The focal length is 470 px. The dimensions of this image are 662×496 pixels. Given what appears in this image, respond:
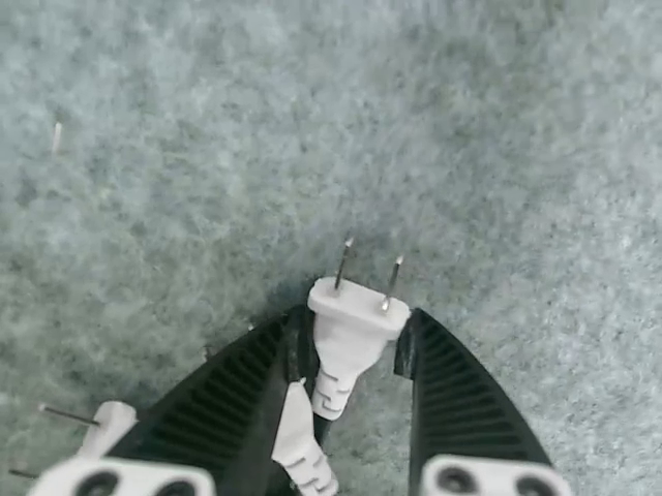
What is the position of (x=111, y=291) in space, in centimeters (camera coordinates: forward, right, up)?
(10.5, -5.1, -1.0)

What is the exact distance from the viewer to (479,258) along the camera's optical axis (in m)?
0.130

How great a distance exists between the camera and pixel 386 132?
4.41 inches

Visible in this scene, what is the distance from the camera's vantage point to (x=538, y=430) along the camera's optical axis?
0.158 meters

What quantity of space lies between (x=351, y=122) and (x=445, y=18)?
0.032 meters

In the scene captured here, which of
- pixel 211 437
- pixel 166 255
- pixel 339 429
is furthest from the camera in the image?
pixel 339 429

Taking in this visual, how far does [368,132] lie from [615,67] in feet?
0.235

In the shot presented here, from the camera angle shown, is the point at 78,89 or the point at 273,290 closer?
the point at 78,89

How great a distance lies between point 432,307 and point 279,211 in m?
0.052

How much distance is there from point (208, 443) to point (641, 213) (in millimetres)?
137

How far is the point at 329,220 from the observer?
11.4 centimetres

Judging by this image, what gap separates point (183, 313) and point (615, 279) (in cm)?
12.9

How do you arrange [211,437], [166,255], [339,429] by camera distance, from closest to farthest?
[211,437] → [166,255] → [339,429]

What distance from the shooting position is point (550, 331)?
14.6 centimetres

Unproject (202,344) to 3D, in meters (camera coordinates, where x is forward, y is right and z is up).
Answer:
(0.114, -0.034, -0.024)

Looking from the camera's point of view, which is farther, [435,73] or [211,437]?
[435,73]

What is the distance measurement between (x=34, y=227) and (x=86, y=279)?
15 millimetres

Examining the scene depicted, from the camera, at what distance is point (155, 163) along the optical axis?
0.326 feet

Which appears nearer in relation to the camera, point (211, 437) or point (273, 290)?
point (211, 437)

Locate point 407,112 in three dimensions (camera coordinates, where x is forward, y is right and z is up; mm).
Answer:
(112, 16, 33)

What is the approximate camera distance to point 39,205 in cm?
9.6

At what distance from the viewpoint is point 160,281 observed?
10.7 cm

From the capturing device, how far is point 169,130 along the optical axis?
0.098 meters
